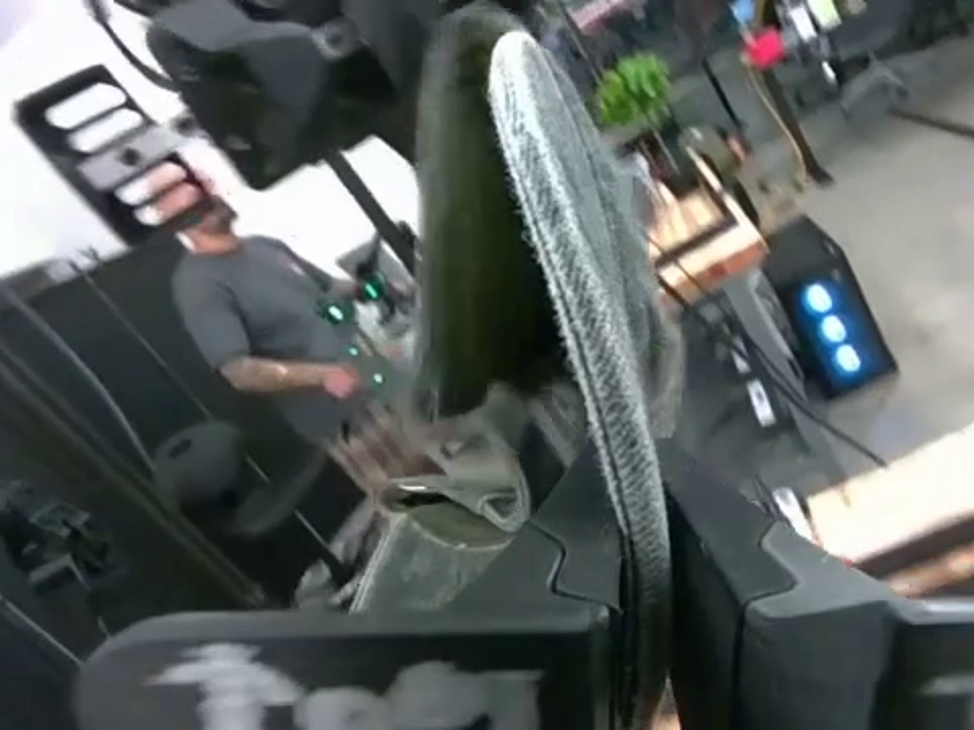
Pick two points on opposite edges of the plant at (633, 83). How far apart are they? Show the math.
Actual span ≈ 19.1 cm
Endpoints: (633, 55), (633, 122)
Span in pixels = 122 - 55 = 67 px
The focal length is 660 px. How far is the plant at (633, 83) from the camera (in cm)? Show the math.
Depth = focal length × actual span / span in pixels = 660 × 19.1 / 67 = 188.1 cm
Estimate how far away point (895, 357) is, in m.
2.359
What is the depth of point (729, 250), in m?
1.497
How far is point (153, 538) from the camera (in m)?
0.522
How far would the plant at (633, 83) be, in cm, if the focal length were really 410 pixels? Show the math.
Depth = focal length × actual span / span in pixels = 410 × 19.1 / 67 = 116.9 cm
